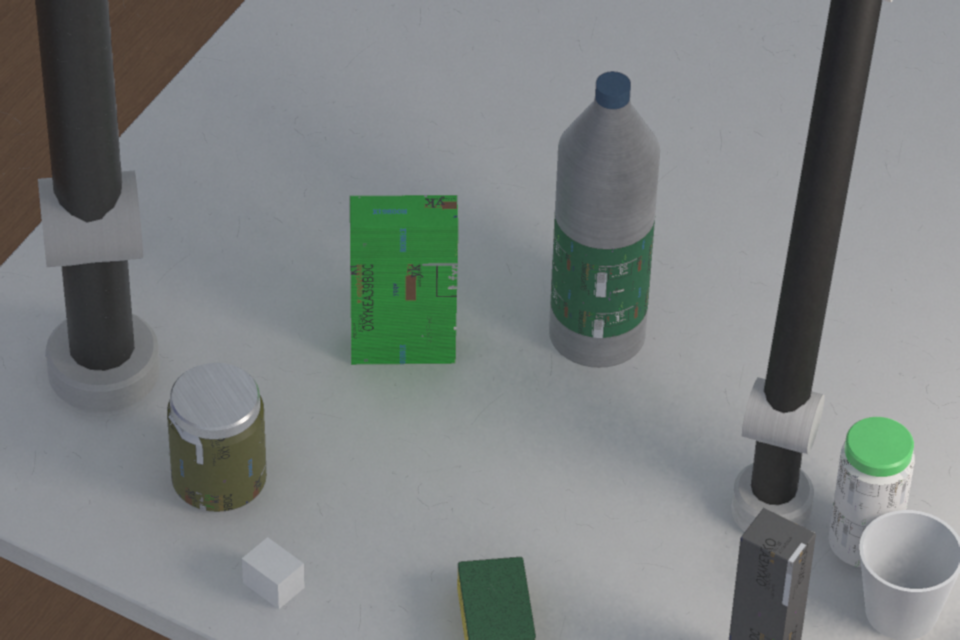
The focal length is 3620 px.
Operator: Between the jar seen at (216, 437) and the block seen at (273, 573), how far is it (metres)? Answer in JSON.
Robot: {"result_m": 0.12}
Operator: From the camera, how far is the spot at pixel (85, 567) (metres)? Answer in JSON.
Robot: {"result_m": 3.08}
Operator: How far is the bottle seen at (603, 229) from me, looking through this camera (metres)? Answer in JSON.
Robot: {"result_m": 3.11}
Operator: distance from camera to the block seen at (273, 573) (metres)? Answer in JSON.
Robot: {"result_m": 3.04}
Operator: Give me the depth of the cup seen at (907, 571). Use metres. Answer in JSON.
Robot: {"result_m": 3.07}
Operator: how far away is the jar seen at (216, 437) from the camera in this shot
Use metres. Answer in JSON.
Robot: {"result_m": 3.05}
